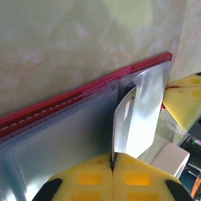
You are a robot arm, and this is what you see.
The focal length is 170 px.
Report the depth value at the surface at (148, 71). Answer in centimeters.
About 11.4 cm from the camera.
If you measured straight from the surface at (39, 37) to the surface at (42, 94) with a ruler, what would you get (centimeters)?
Just about 2.2 cm.
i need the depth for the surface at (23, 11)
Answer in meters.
The camera is 0.052 m from the surface at (23, 11).
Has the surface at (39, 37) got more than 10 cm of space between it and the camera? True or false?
false
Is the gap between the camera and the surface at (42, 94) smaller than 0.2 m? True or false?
true
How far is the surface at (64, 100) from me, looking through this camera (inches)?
The depth is 3.1 in.
